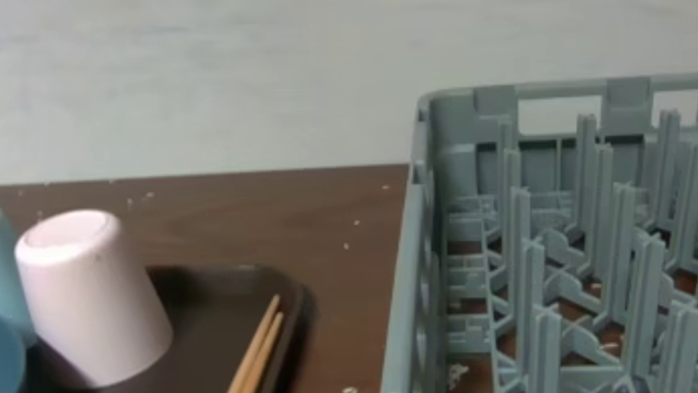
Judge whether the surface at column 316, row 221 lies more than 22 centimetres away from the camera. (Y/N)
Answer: Y.
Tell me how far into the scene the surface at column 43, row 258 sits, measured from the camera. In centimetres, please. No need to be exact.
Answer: 35 centimetres.
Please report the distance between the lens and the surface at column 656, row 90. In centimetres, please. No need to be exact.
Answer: 44 centimetres.
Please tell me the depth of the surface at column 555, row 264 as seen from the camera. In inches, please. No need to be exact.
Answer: 17 inches.
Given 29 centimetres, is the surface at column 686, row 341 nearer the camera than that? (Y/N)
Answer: Y.
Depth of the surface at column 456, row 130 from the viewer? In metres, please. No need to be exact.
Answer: 0.47 metres.
